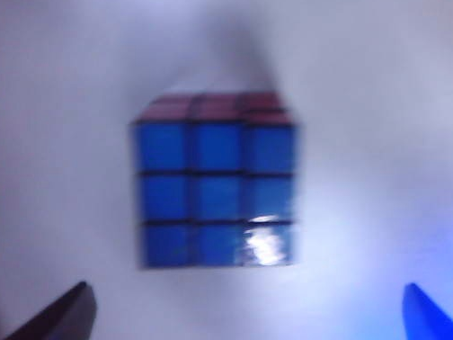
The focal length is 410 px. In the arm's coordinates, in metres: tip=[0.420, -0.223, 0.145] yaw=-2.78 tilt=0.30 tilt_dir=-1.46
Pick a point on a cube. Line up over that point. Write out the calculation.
Cube: at (217, 183)
Going straight down, the gripper lands at: (249, 194)
Gap right in the picture ≈ -0.012 m
Gap up in the picture ≈ 0.005 m
Picture right, in the arm's axes = (cos(yaw), sin(yaw)) = (cos(-2.78), sin(-2.78)) = (-0.935, -0.354)
Picture up, in the arm's axes = (-sin(yaw), cos(yaw)) = (0.354, -0.935)
Move = gap right * picture right + gap up * picture up = -0.012 * (-0.935, -0.354) + 0.005 * (0.354, -0.935) = (0.013, 0.000) m
Target = tip + move = (0.420, -0.223) + (0.013, 0.000) = (0.433, -0.223) m
Length of the move = sqrt(0.013^2 + 0.000^2) = 0.013 m
Lined up to begin with (within 0.02 m)? 0.013 < 0.02, so yes
